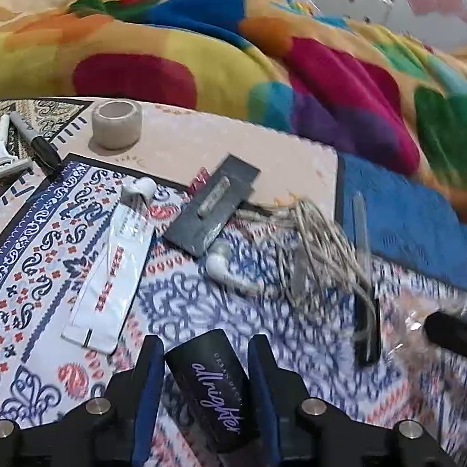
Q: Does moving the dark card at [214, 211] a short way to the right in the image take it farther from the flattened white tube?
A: yes
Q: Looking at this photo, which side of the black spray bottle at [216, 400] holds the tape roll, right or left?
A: left
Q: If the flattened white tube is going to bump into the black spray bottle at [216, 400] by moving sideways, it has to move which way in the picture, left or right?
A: right
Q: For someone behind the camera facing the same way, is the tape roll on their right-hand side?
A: no
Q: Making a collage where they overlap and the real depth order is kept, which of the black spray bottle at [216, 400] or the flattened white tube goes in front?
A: the black spray bottle
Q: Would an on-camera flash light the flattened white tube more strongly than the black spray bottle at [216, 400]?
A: no
